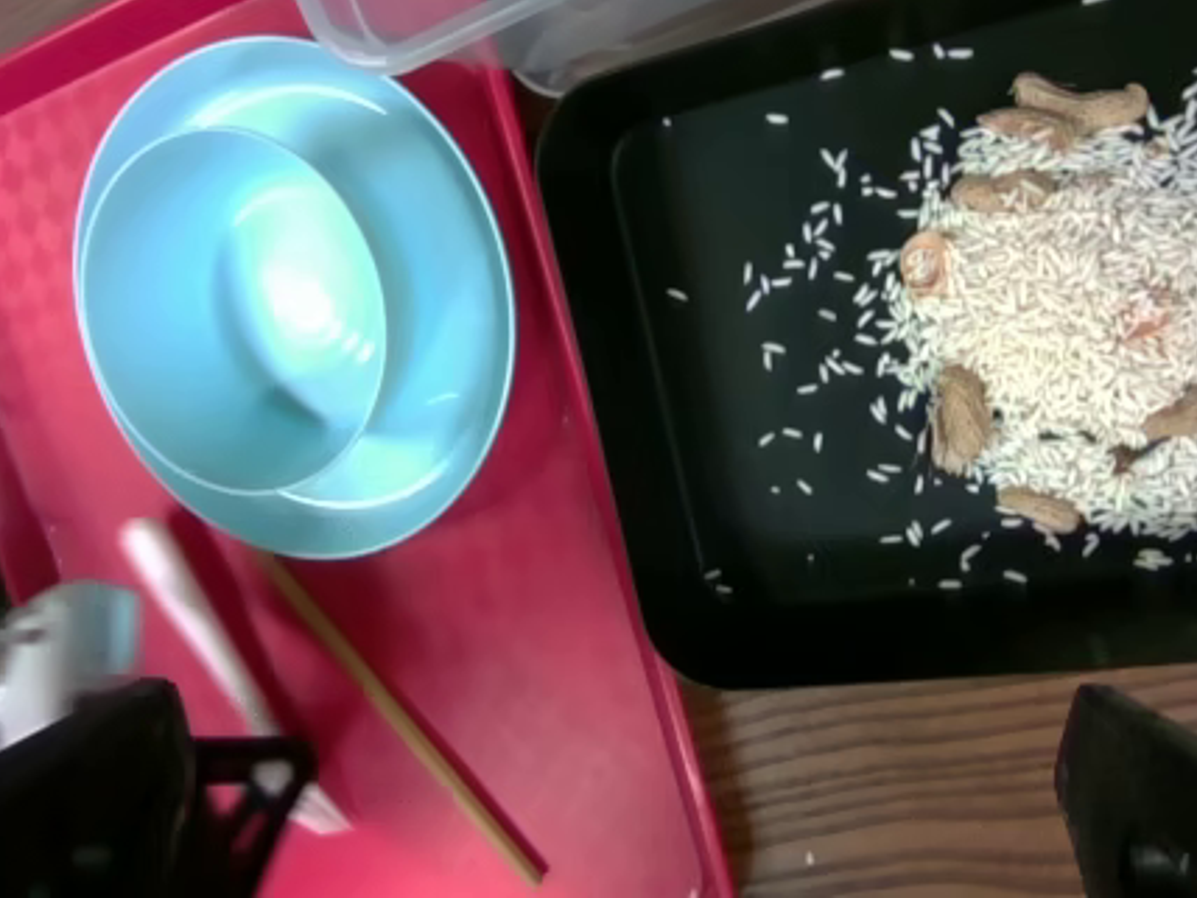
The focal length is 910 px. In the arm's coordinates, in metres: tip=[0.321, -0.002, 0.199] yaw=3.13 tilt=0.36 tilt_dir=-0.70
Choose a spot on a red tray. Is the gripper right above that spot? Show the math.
Red tray: pixel (485, 614)
Spot straight below the gripper: (808, 379)
Offset right in the picture ≈ -0.117 m
Offset up in the picture ≈ -0.099 m
Picture right, in the arm's axes = (cos(yaw), sin(yaw)) = (cos(3.13), sin(3.13)) = (-1.000, 0.012)
Picture up, in the arm's axes = (-sin(yaw), cos(yaw)) = (-0.012, -1.000)
Move = offset right · picture right + offset up · picture up = -0.117 · (-1.000, 0.012) + (-0.099) · (-0.012, -1.000) = (0.118, 0.098) m
New position = tip + move = (0.321, -0.002) + (0.118, 0.098) = (0.439, 0.096) m
Distance to move = √(0.118² + 0.098²) = 0.153 m
Lined up (within 0.02 m)? 0.153 ≥ 0.02, so no
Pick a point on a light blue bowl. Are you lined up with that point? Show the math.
Light blue bowl: pixel (230, 286)
Spot straight below the gripper: (808, 379)
Offset right in the picture ≈ -0.217 m
Offset up in the picture ≈ 0.022 m
Picture right, in the arm's axes = (cos(yaw), sin(yaw)) = (cos(3.13), sin(3.13)) = (-1.000, 0.012)
Picture up, in the arm's axes = (-sin(yaw), cos(yaw)) = (-0.012, -1.000)
Move = offset right · picture right + offset up · picture up = -0.217 · (-1.000, 0.012) + 0.022 · (-0.012, -1.000) = (0.217, -0.025) m
New position = tip + move = (0.321, -0.002) + (0.217, -0.025) = (0.538, -0.027) m
Distance to move = √(0.217² + (-0.025)²) = 0.218 m
Lined up (within 0.02 m)? 0.218 ≥ 0.02, so no
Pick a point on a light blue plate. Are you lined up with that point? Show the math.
Light blue plate: pixel (261, 85)
Spot straight below the gripper: (808, 379)
Offset right in the picture ≈ -0.190 m
Offset up in the picture ≈ 0.094 m
Picture right, in the arm's axes = (cos(yaw), sin(yaw)) = (cos(3.13), sin(3.13)) = (-1.000, 0.012)
Picture up, in the arm's axes = (-sin(yaw), cos(yaw)) = (-0.012, -1.000)
Move = offset right · picture right + offset up · picture up = -0.190 · (-1.000, 0.012) + 0.094 · (-0.012, -1.000) = (0.189, -0.096) m
New position = tip + move = (0.321, -0.002) + (0.189, -0.096) = (0.510, -0.098) m
Distance to move = √(0.189² + (-0.096)²) = 0.212 m
Lined up (within 0.02 m)? 0.212 ≥ 0.02, so no
